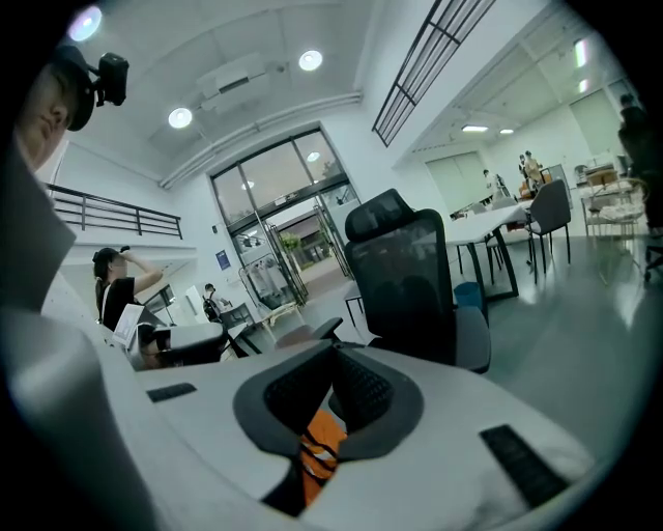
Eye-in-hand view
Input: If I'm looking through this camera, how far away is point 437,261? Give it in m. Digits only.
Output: 0.57
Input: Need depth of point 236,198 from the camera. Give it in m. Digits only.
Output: 3.77
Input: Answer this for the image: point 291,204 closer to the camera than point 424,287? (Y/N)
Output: N
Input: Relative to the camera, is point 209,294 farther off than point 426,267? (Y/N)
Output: Y
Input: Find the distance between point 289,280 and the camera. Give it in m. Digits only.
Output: 3.89
